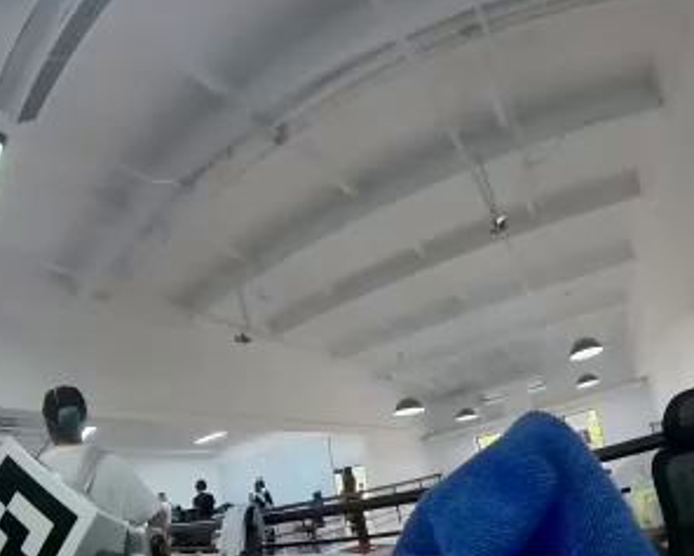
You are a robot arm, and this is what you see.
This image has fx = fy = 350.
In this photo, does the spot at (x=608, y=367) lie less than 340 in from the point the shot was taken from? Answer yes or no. Yes
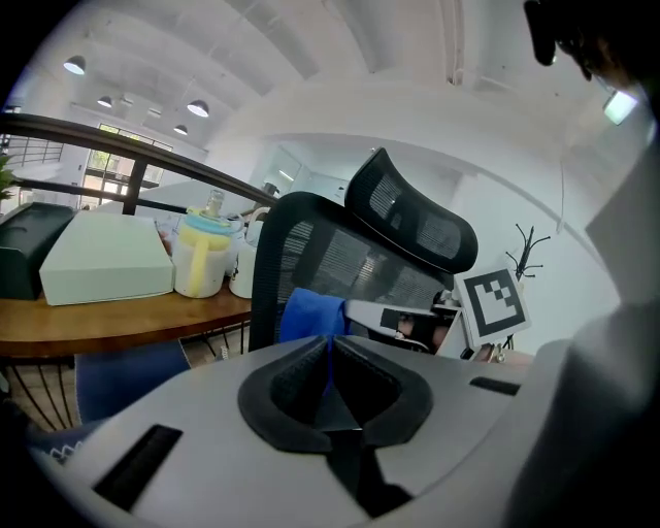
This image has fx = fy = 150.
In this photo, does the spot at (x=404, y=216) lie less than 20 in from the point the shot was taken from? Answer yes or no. Yes
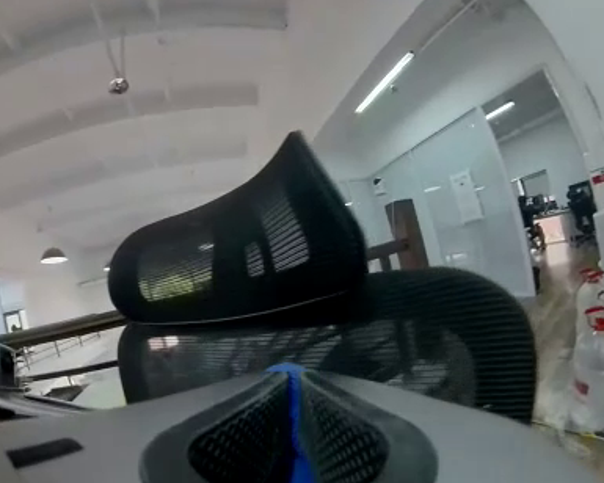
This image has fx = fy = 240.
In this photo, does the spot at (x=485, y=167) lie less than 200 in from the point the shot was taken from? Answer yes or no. Yes
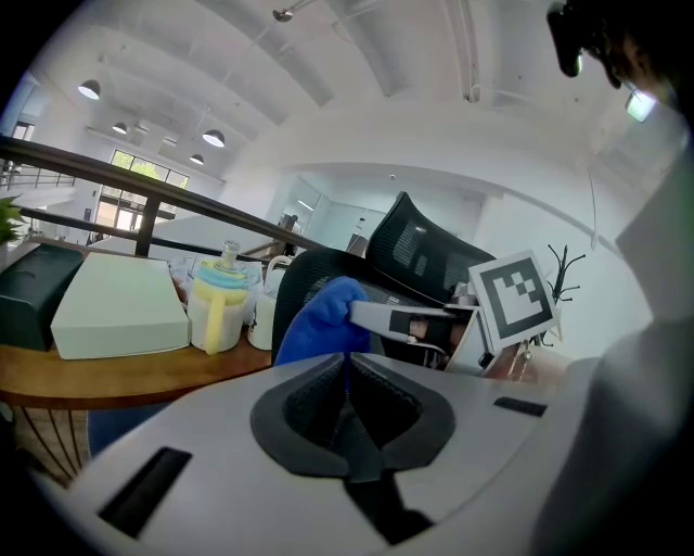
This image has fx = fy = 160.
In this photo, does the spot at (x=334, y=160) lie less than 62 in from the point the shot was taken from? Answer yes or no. No
